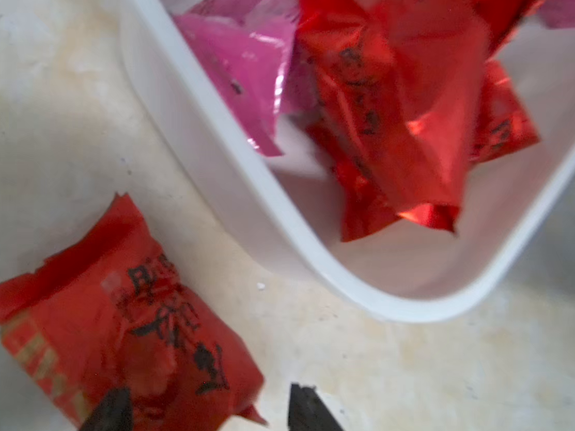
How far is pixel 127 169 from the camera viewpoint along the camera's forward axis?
0.130 m

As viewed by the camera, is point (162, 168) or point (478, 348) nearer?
point (162, 168)

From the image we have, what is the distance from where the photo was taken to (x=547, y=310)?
0.805 feet

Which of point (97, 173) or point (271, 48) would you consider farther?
point (97, 173)

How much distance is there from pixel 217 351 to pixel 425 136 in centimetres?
8.3

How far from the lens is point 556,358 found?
241 mm

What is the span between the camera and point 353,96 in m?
0.110

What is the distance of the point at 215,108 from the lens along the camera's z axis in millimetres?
83

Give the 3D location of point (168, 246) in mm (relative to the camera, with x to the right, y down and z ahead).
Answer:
(-49, 12, 134)

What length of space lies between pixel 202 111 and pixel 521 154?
13.3cm

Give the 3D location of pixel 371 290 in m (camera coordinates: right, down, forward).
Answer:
(0.020, 0.018, 0.095)

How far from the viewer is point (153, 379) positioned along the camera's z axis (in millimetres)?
93

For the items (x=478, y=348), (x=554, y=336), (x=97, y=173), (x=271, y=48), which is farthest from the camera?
(x=554, y=336)

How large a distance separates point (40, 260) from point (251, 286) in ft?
0.274

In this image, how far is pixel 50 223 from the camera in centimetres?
11.3

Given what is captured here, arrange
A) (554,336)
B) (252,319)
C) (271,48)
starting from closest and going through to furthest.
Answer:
1. (271,48)
2. (252,319)
3. (554,336)

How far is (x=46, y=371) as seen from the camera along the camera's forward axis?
0.274 ft

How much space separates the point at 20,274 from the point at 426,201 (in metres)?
0.134

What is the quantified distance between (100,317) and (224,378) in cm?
3.9

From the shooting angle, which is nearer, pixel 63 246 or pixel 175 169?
pixel 63 246

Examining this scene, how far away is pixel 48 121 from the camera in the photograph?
11.8 centimetres

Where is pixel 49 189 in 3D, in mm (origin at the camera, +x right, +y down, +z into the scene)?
(-89, -9, 115)

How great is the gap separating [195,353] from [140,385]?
0.056ft
